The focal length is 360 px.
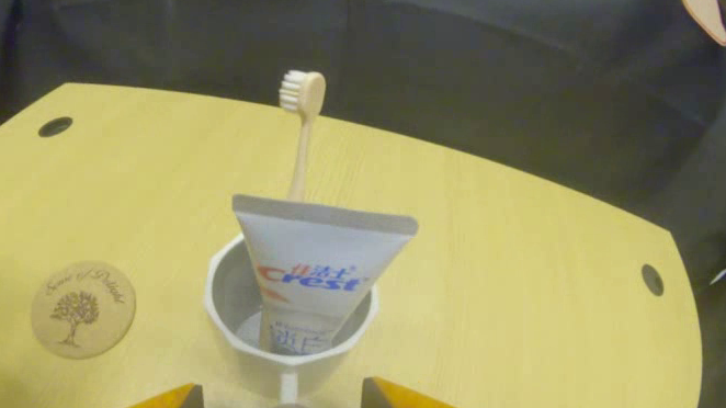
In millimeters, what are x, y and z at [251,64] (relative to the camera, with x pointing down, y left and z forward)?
(-252, 161, 491)

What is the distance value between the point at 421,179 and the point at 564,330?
0.233 metres

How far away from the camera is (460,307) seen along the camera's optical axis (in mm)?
264

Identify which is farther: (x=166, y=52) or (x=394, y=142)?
(x=166, y=52)

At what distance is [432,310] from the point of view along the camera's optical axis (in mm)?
257

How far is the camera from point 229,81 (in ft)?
1.698

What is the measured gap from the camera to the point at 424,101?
478 mm

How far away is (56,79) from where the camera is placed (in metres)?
0.469

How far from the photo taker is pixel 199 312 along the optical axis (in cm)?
20.9

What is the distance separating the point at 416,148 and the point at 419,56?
147 millimetres

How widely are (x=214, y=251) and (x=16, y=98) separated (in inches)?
27.21

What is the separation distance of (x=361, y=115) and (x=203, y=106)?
0.229 metres

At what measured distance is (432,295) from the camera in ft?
0.881

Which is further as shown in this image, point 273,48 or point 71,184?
point 273,48

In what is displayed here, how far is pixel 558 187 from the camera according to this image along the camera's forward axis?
17.87 inches

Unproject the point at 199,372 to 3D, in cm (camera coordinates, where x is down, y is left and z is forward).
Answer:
(11.9, 9.6, 17.7)

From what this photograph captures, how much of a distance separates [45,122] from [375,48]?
0.493m

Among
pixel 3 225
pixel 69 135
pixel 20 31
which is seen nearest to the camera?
pixel 3 225

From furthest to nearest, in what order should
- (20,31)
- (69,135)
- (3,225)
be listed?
(20,31)
(69,135)
(3,225)

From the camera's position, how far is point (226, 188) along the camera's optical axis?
1.014ft

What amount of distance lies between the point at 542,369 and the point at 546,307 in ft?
0.225

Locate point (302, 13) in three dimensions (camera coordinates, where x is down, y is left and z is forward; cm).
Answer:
(-30.7, 6.8, 42.8)

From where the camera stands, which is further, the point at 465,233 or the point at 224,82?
the point at 224,82
